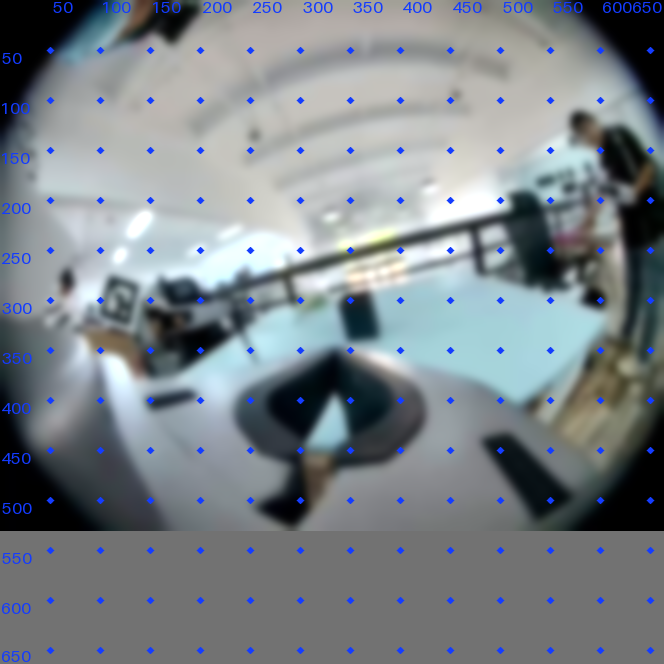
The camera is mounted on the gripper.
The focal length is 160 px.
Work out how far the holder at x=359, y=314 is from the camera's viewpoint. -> roughly 41 centimetres
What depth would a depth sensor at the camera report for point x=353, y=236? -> roughly 710 centimetres
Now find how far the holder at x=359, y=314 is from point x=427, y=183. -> roughly 528 centimetres
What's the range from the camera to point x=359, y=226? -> roughly 696 centimetres
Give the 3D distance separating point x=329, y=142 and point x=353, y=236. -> roughly 424 centimetres
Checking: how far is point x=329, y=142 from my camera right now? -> roughly 340 centimetres
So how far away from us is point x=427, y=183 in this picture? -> roughly 399 centimetres
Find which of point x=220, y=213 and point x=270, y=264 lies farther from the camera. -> point x=270, y=264
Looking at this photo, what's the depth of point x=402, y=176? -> roughly 517 centimetres
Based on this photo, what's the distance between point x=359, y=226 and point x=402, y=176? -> roughly 276 centimetres
